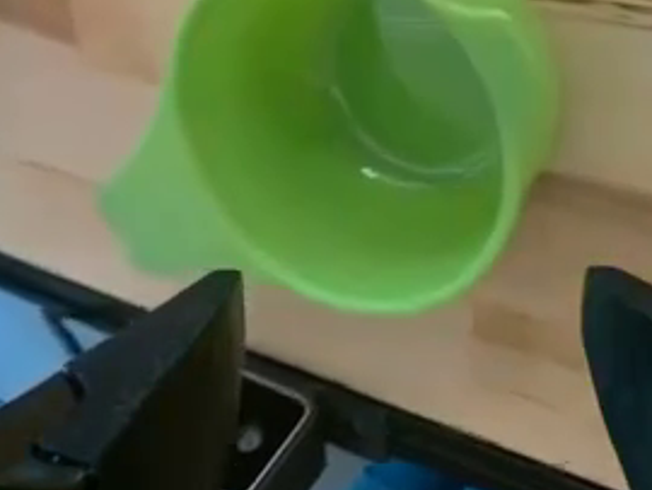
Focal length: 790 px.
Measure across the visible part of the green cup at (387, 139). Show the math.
Real span ≈ 7.8 cm
Endpoints: (174, 51), (523, 195)
Span in the image = √((523 − 174)² + (195 − 51)²) = 378 px
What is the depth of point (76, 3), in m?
0.247
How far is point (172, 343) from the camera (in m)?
0.079
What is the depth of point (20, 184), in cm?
30.5
